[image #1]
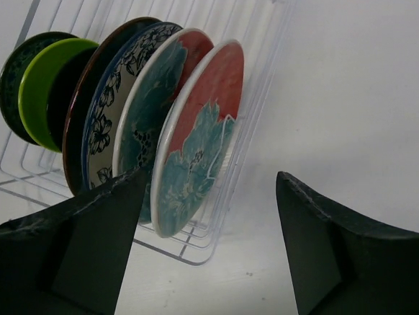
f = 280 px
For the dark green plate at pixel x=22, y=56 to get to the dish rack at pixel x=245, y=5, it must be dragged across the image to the right.
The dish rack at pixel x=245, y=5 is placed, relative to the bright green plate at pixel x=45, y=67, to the right in this shot.
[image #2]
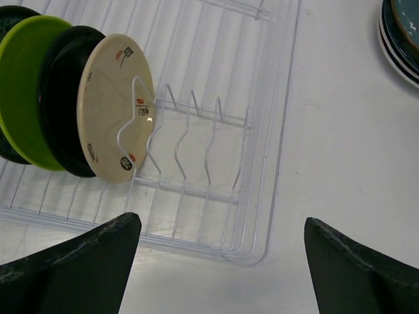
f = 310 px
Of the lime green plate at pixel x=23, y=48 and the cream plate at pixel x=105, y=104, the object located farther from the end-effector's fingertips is the lime green plate.
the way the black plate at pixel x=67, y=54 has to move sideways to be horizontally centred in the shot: right.
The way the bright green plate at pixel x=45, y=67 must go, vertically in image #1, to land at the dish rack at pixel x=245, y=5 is up.
